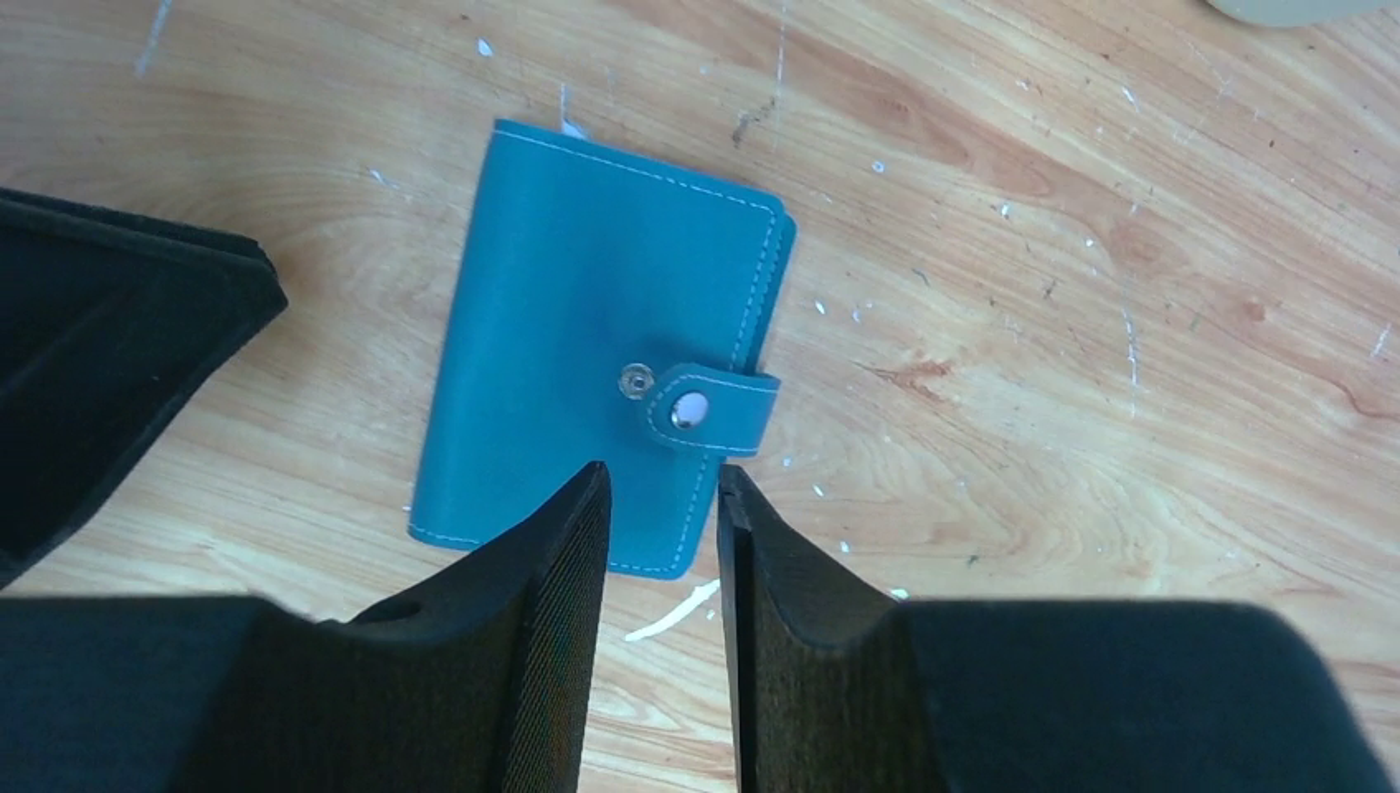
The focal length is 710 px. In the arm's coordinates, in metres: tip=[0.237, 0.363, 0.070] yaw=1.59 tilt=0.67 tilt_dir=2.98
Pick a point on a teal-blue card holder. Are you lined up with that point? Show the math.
Teal-blue card holder: pixel (624, 260)
Where the gripper would land if it went straight down: (653, 445)
Error right in the picture ~ -0.006 m
Error up in the picture ~ 0.045 m
Picture right, in the arm's axes = (cos(yaw), sin(yaw)) = (cos(1.59), sin(1.59)) = (-0.019, 1.000)
Picture up, in the arm's axes = (-sin(yaw), cos(yaw)) = (-1.000, -0.019)
Move = error right * picture right + error up * picture up = -0.006 * (-0.019, 1.000) + 0.045 * (-1.000, -0.019) = (-0.045, -0.007) m
New position = tip + move = (0.237, 0.363) + (-0.045, -0.007) = (0.192, 0.356) m
Distance to move = sqrt((-0.045)**2 + (-0.007)**2) = 0.046 m
Lined up (within 0.02 m)? 0.046 >= 0.02, so no
